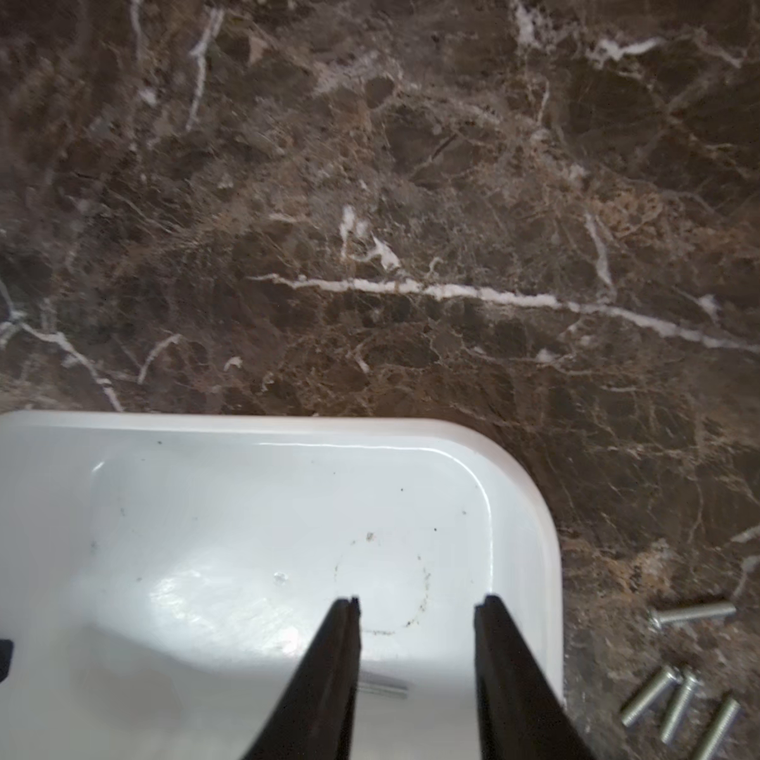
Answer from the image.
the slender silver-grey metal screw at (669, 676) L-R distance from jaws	111 mm right
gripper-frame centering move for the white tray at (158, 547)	143 mm left and 98 mm down
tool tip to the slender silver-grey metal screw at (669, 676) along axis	50 mm
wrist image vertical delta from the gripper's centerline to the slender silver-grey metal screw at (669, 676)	100 mm down
